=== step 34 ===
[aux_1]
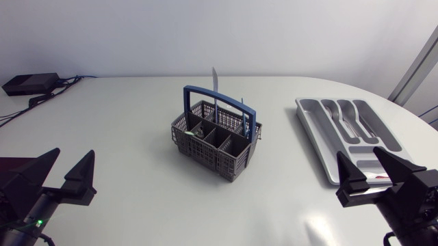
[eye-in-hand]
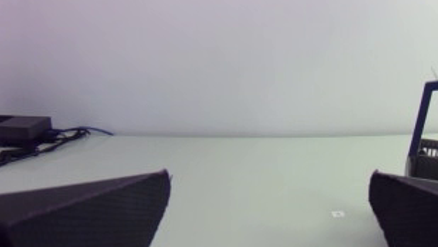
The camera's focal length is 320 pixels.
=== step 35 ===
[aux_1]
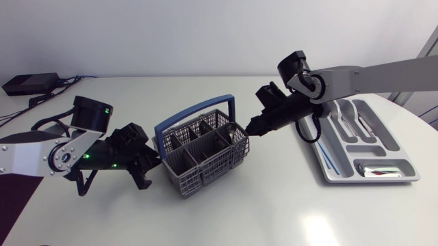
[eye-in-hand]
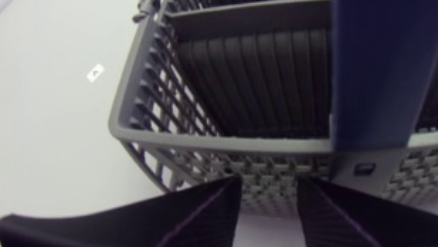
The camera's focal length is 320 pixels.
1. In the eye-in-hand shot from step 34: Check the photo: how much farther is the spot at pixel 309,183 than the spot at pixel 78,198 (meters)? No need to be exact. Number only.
0.47
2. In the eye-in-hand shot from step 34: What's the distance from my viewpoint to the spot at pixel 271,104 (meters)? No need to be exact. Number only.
0.79
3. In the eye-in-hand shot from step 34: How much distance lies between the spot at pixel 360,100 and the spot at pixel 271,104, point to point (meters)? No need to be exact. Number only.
0.23
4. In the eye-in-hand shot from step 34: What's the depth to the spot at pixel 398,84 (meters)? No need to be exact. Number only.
0.75
